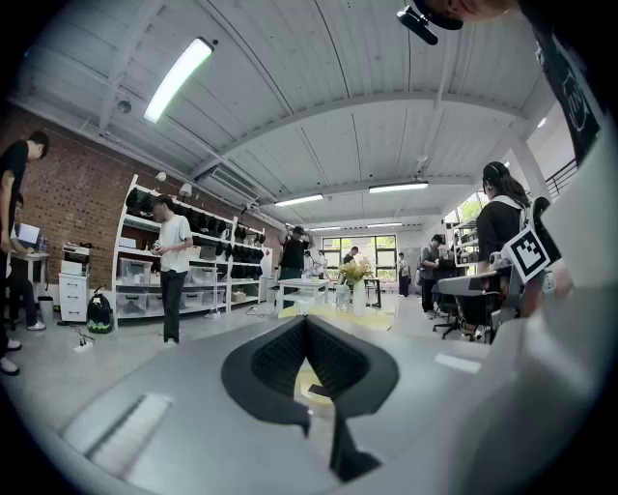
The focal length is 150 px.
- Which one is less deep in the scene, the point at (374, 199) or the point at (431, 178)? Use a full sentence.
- Looking at the point at (374, 199) and the point at (431, 178), what sits nearer the lens is the point at (431, 178).
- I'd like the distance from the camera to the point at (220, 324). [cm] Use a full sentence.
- The camera is separated from the point at (220, 324) by 197 cm.
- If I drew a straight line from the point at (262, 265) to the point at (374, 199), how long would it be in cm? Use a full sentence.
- The real-world distance between the point at (262, 265) and the point at (374, 199) is approximately 357 cm.
